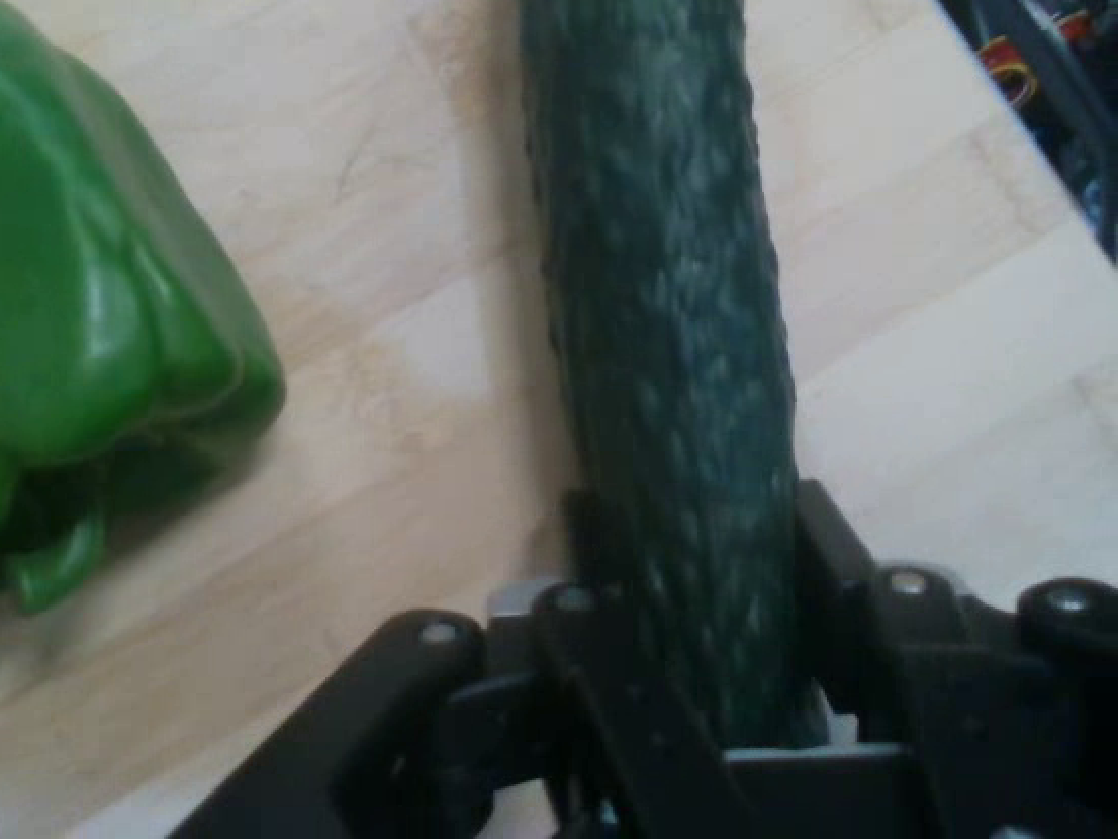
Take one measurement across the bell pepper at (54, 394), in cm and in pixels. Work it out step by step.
Physical size ≈ 7.8 cm
Endpoints: (54, 47), (54, 603)
Size in pixels = 603 - 47 = 556 px
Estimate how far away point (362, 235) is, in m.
0.22
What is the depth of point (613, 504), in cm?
16.2
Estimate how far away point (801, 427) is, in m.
0.22
